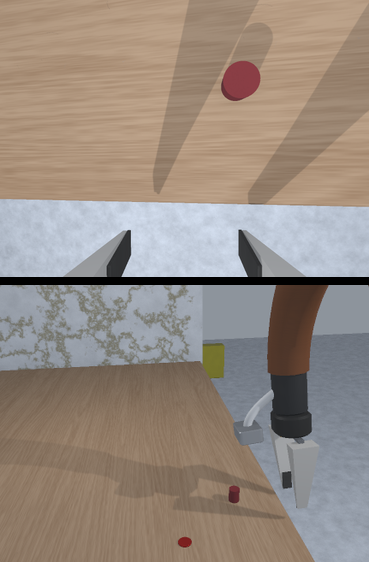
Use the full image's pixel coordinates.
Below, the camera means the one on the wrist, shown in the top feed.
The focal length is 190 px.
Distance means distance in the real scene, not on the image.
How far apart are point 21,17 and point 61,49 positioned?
1.60 inches

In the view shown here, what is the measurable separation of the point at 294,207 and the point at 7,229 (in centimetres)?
136.7

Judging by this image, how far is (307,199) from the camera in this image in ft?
0.43

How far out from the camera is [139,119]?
14.1 cm

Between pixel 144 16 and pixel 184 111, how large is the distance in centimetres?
7.2

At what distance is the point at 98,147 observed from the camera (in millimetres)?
149

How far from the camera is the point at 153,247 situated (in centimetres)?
84.3

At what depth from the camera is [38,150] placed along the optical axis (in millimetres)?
158

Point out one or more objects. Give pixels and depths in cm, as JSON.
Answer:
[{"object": "cap", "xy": [240, 80], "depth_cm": 10.2}]

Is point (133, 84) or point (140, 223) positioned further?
point (140, 223)

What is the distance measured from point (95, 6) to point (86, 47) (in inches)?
1.13

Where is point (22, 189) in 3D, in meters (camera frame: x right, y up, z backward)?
(-0.143, -0.045, -0.165)

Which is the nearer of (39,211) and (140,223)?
(140,223)

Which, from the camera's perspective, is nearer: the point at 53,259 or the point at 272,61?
the point at 272,61

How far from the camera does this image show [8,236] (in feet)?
3.15

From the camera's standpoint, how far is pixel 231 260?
797 millimetres

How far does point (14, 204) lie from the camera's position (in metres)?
0.93

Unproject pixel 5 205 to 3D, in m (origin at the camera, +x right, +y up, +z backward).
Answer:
(-0.896, -0.333, -0.935)
